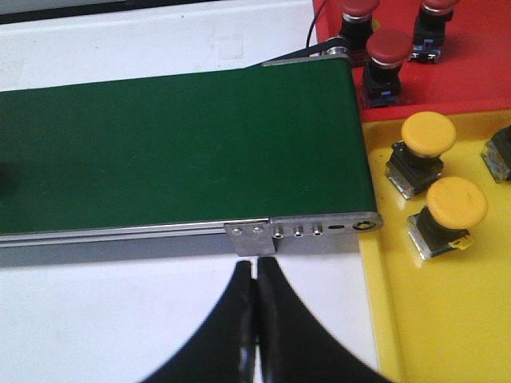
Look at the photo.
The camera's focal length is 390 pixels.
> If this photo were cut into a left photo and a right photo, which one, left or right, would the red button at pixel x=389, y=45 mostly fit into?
right
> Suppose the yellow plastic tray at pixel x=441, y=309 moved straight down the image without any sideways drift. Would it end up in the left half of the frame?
no
